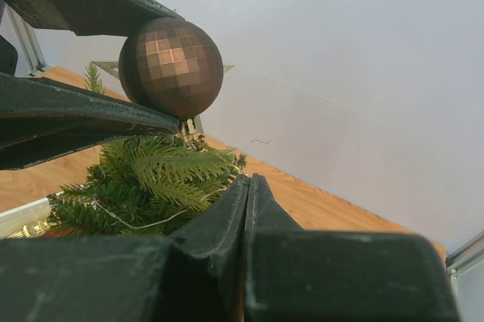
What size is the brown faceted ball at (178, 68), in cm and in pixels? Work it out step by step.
Real size ≈ 4.5 cm
Opposite edges: (122, 46), (220, 85)
Size in the image = √((220 − 122)² + (85 − 46)²) = 105 px
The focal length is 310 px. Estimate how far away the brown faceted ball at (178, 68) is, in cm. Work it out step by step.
Depth = focal length × real size ÷ size in the image = 310 × 4.5 ÷ 105 = 13.3 cm
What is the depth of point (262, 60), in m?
0.60
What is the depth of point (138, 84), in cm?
13.3
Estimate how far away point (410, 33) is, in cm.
46.6
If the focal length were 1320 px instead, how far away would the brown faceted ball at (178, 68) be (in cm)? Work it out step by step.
Depth = focal length × real size ÷ size in the image = 1320 × 4.5 ÷ 105 = 56.6 cm
